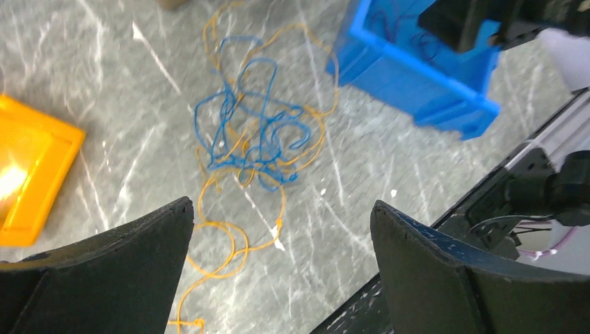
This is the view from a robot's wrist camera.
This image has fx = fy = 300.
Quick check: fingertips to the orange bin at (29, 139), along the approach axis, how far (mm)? About 136 mm
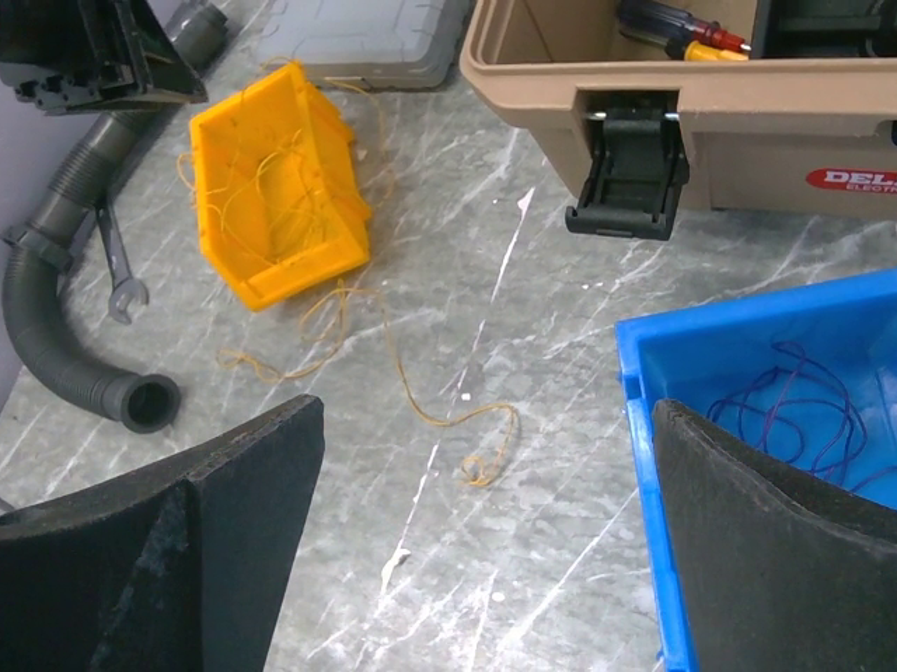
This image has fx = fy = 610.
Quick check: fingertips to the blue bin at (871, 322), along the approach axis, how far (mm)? About 125 mm
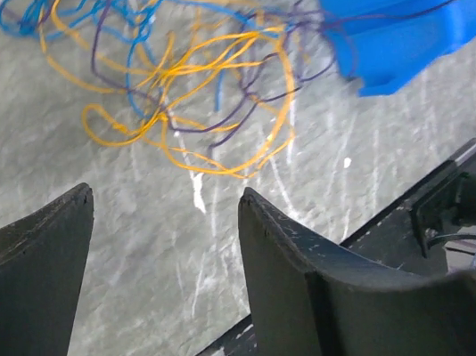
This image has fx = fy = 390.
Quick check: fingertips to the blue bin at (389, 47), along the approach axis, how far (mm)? About 187 mm
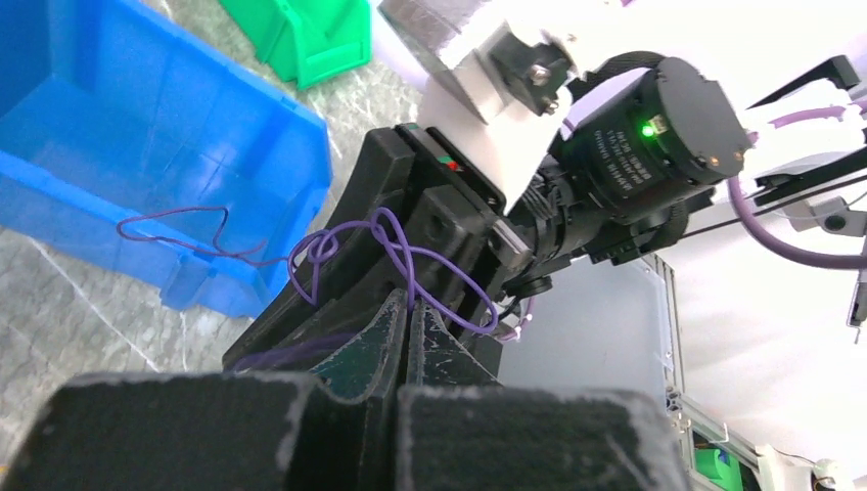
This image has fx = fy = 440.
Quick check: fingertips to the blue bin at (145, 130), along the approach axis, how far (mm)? About 230 mm
